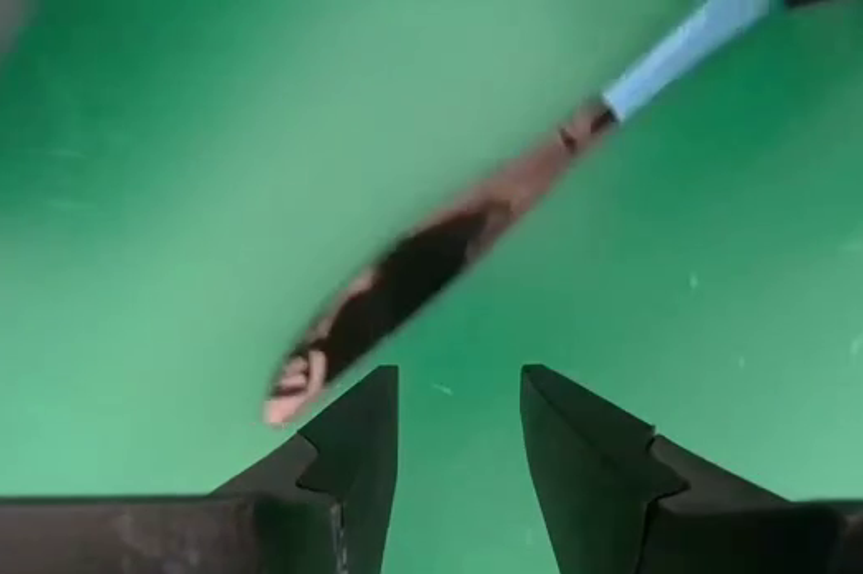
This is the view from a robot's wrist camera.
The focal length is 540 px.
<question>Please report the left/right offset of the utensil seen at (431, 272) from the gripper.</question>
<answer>left: 0.7 cm</answer>
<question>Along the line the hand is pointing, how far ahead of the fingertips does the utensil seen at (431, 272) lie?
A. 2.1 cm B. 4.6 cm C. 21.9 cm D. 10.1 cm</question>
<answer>B</answer>
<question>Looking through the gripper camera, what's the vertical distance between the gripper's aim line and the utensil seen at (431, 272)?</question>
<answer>up: 1.2 cm</answer>
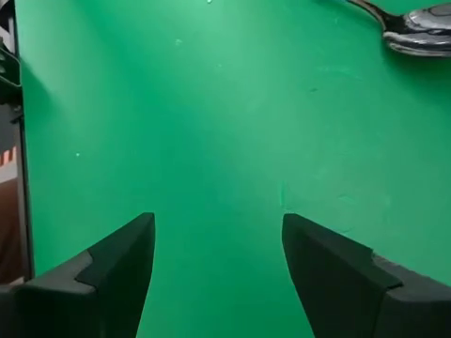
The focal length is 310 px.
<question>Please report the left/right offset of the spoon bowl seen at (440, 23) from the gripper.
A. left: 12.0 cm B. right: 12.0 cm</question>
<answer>B</answer>
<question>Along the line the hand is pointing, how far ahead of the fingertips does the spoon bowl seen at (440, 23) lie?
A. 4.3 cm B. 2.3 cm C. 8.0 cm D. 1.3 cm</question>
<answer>C</answer>
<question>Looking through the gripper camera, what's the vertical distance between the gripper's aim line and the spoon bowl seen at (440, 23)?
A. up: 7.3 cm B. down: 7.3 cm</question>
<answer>A</answer>
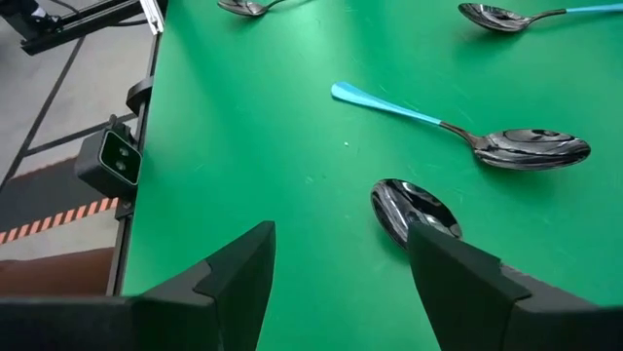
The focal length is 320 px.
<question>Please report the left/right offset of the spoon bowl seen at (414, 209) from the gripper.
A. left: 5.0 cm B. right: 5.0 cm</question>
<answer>B</answer>
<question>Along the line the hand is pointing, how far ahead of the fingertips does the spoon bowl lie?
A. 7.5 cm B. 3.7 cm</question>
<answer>A</answer>
